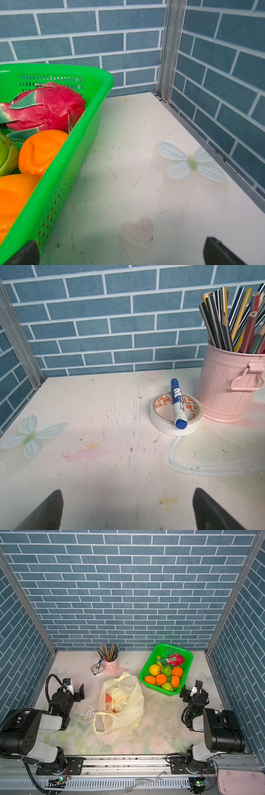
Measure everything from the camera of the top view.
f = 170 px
Prompt: Where is the fruit at column 50, row 108 relative to my fingertips, in my own frame, in cm?
Response: 9.3 centimeters to the left, 3.0 centimeters up, 17.9 centimeters forward.

